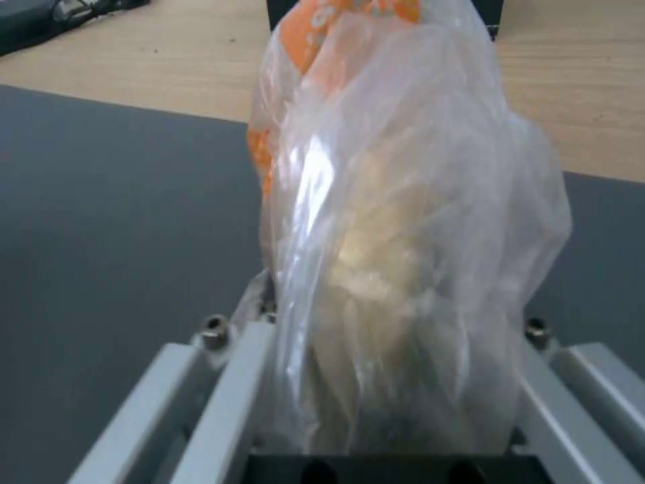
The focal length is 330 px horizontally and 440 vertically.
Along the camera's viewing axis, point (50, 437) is 5 inches out.
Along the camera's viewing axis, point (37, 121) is 11 inches out.
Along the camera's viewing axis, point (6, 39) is 17 inches out.
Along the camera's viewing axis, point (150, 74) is 13 inches out.
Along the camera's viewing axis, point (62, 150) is 9 inches out.
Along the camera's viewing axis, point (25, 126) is 11 inches out.
